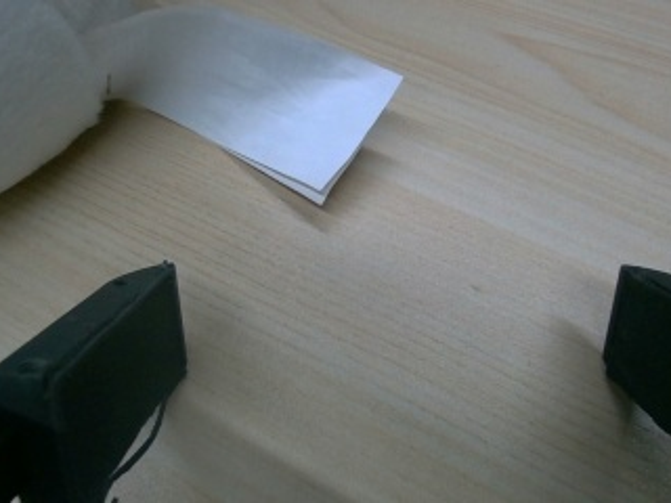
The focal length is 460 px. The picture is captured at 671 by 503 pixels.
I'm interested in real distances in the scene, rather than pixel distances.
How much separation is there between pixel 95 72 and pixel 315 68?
60 millimetres

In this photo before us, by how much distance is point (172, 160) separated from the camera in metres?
0.127

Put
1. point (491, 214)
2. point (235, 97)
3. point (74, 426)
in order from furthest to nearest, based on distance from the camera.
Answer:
point (235, 97) → point (491, 214) → point (74, 426)

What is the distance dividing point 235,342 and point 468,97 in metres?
0.095

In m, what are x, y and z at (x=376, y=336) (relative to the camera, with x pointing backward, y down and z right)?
(-0.102, 0.019, 0.009)

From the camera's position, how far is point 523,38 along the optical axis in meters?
0.143

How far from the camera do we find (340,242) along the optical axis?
11.3 cm

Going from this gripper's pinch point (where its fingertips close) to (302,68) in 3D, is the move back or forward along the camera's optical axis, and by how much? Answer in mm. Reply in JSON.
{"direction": "forward", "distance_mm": 25}

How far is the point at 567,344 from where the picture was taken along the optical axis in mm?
99

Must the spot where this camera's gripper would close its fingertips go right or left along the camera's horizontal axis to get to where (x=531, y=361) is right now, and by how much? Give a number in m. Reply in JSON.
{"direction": "right", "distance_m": 0.029}

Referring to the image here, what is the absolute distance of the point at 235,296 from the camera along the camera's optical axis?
0.108 m

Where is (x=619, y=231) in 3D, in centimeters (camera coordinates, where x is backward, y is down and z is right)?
(-11.1, -0.5, 7.1)

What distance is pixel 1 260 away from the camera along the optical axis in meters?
0.115

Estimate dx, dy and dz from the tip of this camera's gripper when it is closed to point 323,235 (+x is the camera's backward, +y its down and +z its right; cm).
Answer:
(-0.2, -1.0, -1.6)

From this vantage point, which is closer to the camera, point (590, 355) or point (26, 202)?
point (590, 355)

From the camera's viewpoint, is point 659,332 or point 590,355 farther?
point 590,355

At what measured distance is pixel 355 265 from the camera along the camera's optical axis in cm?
11.0

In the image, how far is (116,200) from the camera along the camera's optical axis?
0.399 feet

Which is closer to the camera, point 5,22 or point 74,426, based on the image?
point 74,426

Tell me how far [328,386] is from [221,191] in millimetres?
58

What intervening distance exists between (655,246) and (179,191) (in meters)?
0.122

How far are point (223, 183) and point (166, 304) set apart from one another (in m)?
0.053

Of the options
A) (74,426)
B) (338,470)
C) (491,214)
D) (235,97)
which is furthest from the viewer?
(235,97)

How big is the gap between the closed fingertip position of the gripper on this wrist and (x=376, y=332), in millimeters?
16

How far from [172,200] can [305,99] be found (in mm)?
47

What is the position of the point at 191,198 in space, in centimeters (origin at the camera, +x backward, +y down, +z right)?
(-12.1, -1.4, -3.7)

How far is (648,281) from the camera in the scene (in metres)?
0.072
